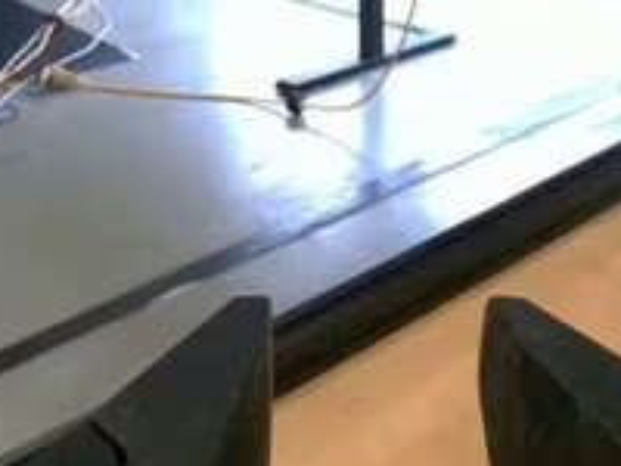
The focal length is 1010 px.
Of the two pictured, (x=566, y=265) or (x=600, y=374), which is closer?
(x=600, y=374)

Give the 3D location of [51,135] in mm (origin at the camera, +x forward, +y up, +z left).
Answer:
(2790, 276, 728)

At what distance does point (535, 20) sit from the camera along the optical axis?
367.1cm

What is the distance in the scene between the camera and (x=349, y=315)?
404 mm

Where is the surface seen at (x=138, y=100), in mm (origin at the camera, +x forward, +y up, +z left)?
(3006, 400, 522)

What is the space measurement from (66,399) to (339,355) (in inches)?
56.33

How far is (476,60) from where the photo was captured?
329.3 centimetres

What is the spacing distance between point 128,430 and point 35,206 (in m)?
2.413

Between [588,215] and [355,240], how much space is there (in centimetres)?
176.1

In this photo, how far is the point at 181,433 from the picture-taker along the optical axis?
0.075 meters

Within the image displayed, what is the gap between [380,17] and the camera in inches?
129.51

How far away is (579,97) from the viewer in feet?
9.866

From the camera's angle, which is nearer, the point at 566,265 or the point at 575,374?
the point at 575,374

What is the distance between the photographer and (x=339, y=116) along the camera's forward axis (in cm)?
289.3

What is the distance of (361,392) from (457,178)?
7.210ft

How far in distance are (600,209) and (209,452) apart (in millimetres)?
464

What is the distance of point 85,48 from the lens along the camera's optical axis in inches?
135.91

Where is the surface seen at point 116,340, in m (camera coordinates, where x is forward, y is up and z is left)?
(1.899, -0.200, 0.367)

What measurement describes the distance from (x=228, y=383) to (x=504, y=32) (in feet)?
11.820

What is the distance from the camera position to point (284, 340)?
1.256ft
